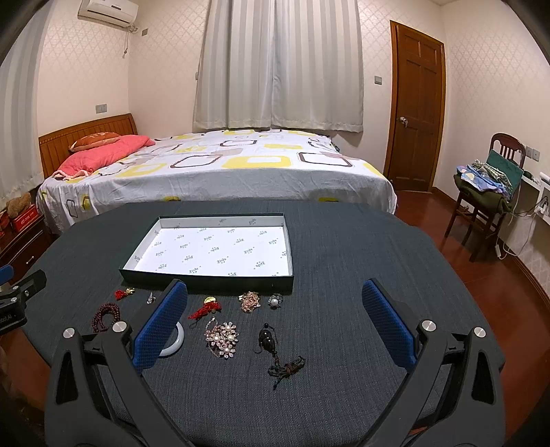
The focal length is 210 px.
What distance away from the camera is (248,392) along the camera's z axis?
0.623 feet

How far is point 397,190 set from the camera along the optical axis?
87.35 inches

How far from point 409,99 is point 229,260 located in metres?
2.446

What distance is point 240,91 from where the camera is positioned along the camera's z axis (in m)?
1.700

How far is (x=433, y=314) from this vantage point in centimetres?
26.5

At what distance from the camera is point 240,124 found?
1.868 meters

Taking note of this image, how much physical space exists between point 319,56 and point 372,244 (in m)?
1.922

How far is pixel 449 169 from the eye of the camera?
1.857 meters

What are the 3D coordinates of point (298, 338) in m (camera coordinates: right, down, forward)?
(0.033, 0.163, 0.262)

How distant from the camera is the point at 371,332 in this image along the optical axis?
0.261 m

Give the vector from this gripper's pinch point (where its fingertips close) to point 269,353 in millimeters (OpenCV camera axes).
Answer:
(-9, 138, 113)

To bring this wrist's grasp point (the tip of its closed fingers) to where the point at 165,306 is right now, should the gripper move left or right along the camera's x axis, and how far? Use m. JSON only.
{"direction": "left", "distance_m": 0.051}

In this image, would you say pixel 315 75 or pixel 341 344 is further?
pixel 315 75

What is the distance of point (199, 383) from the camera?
194mm

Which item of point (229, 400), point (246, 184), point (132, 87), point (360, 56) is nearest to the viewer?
point (229, 400)

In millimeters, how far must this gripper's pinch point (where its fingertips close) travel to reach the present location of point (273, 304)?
201

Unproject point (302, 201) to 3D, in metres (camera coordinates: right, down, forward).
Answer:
(0.090, -0.066, 0.687)

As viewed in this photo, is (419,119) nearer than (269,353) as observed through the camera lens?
No

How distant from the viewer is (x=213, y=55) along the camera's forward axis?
1513 millimetres

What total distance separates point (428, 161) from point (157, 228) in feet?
9.066

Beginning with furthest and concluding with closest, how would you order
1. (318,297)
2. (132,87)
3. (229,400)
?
1. (132,87)
2. (318,297)
3. (229,400)

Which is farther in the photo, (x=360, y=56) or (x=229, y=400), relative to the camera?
(x=360, y=56)

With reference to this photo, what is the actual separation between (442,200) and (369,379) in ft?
9.100

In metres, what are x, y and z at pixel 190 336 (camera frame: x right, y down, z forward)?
(-0.123, 0.166, 0.257)

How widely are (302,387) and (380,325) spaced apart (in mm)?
191

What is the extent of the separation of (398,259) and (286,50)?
2.005 m

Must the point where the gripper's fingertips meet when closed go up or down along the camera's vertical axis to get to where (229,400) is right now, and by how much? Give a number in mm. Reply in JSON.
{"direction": "down", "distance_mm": 174}
